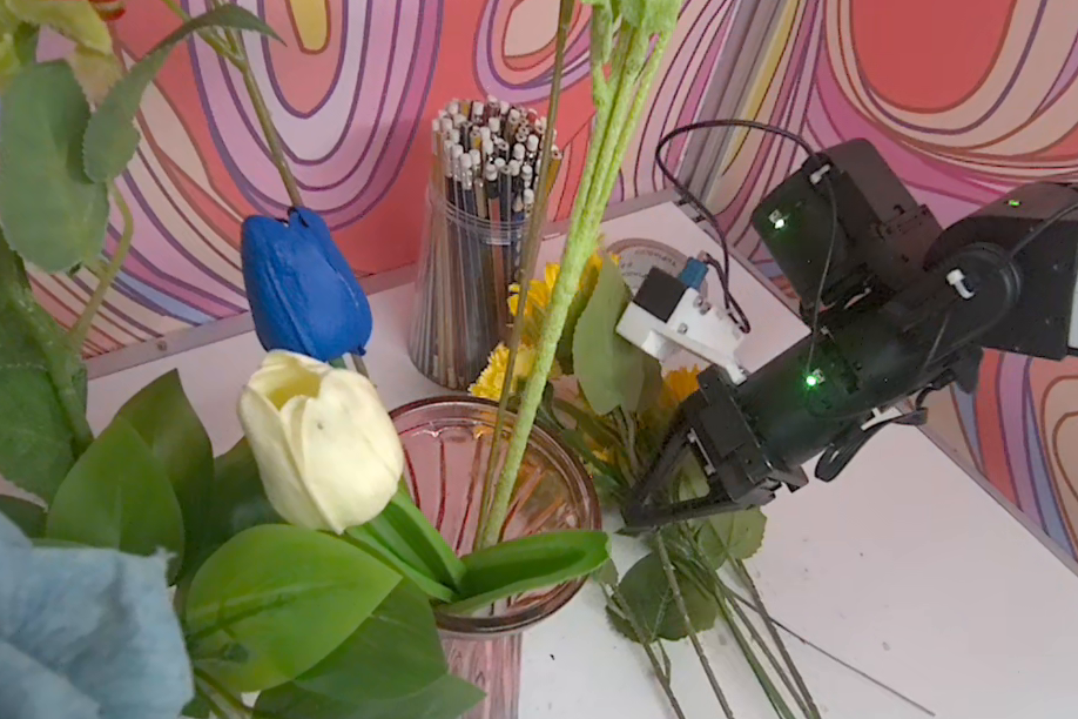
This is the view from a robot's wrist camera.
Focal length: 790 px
1. For a loop over y counting up from 0 in top-left-origin pixel coordinates, which is reached first, the blue tulip at (309,302) or the white tulip at (316,424)?
A: the blue tulip
B: the white tulip
A
2. Starting at the middle of the photo, does the path to the white tulip at (316,424) head towards or away from the right border?
A: towards
B: away from
B
